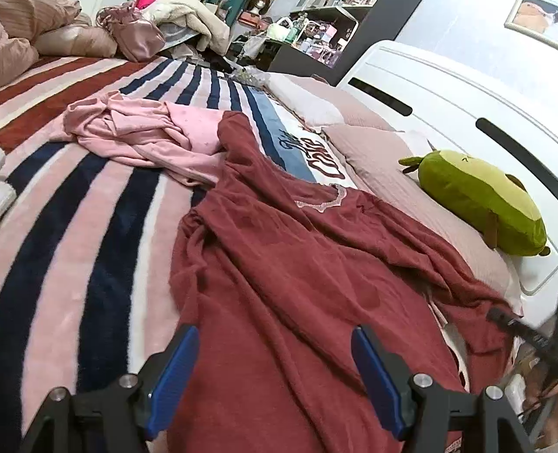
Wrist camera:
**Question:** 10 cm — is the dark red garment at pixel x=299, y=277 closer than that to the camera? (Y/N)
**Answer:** N

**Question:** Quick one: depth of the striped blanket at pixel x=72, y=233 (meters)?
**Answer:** 0.166 m from the camera.

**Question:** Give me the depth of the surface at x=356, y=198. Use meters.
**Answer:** I'd say 0.457 m.

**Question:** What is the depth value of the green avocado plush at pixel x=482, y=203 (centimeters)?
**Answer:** 44.5 cm.

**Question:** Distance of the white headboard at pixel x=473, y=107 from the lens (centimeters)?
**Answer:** Roughly 72.1 cm.

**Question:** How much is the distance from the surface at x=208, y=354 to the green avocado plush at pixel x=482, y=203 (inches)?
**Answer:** 22.7 in or so.

